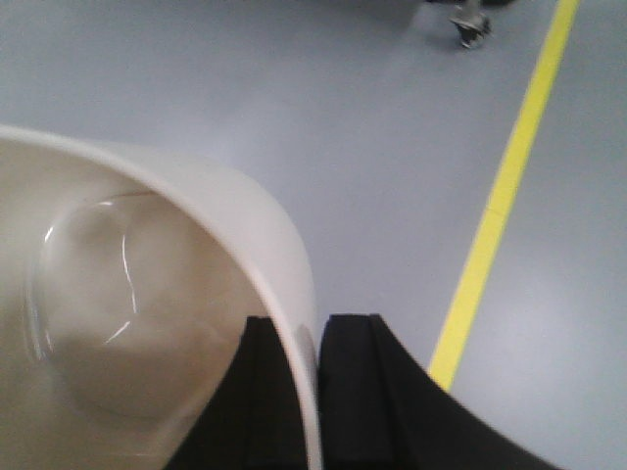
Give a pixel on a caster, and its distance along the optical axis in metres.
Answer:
[469,27], 1.493 metres

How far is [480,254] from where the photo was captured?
121.5 centimetres

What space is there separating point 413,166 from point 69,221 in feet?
4.050

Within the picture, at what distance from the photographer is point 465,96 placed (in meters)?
1.491

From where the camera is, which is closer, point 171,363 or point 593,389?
point 171,363

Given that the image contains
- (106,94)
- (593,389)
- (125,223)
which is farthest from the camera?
(106,94)

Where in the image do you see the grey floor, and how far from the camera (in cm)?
[323,128], 141.7 cm

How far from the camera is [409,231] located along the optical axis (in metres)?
1.243

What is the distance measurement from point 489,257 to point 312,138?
1.904 feet

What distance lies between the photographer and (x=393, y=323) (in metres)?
1.117

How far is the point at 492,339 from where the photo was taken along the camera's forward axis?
1104 millimetres

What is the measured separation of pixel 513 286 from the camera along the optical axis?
3.840 feet

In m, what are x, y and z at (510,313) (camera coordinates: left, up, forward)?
(-0.461, -0.221, 1.135)

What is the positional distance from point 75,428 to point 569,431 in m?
1.088

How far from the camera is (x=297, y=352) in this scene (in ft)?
0.320

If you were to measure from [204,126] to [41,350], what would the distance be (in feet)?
4.231

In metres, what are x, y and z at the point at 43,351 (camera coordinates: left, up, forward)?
(0.102, -0.050, 0.185)

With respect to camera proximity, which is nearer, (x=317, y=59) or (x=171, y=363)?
(x=171, y=363)

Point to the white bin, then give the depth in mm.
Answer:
(148,295), 188 mm

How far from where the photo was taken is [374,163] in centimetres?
135.5
